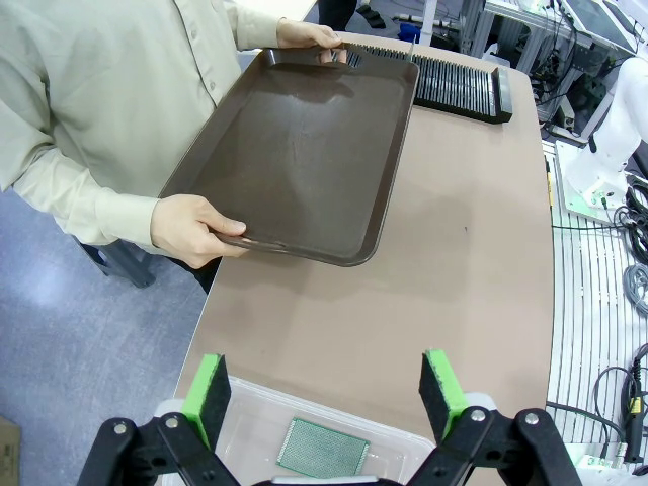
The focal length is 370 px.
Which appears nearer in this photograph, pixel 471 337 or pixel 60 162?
pixel 60 162

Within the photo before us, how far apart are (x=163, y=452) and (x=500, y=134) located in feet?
2.788

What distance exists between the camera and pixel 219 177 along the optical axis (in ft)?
1.620

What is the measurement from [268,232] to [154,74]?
27.1cm

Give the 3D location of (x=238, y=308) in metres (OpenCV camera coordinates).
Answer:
(-0.141, 0.098, 0.580)

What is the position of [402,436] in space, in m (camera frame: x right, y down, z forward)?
(0.099, 0.241, 0.418)

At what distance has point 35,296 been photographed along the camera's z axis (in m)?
1.497

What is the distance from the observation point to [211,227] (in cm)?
40.3

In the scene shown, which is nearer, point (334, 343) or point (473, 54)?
point (334, 343)

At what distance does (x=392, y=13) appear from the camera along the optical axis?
8.197ft

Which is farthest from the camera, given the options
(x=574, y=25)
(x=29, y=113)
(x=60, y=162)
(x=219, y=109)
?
(x=574, y=25)

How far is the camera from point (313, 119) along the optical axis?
528 mm

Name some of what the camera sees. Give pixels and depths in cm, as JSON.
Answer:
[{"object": "thin green rectangular PCB", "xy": [322, 448], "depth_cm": 48.2}]

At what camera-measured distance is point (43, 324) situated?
1433 mm

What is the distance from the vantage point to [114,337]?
1.420 metres

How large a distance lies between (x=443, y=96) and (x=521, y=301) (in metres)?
0.484

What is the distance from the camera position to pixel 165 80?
440 millimetres

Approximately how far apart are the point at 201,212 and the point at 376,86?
1.162ft
